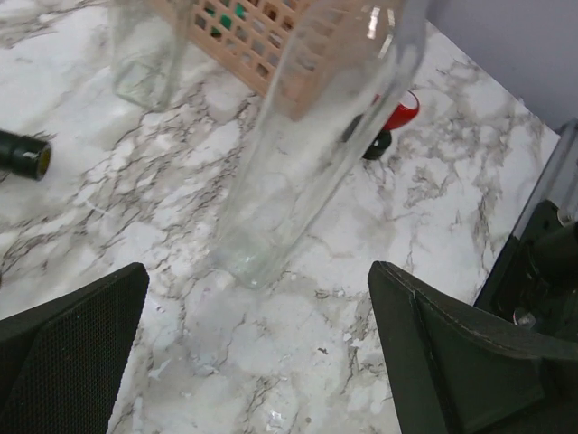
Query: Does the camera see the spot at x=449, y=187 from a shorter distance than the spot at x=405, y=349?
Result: Nope.
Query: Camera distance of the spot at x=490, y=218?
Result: 46.5 cm.
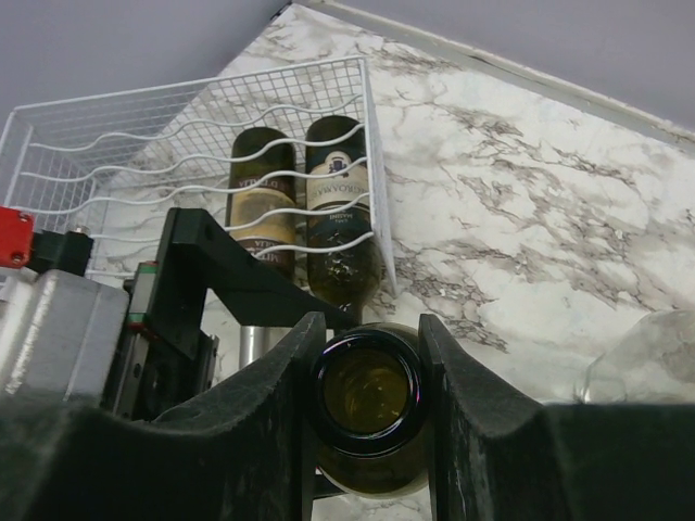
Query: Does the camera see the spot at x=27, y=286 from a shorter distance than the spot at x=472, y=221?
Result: Yep.
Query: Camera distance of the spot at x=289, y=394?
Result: 8.5 cm.
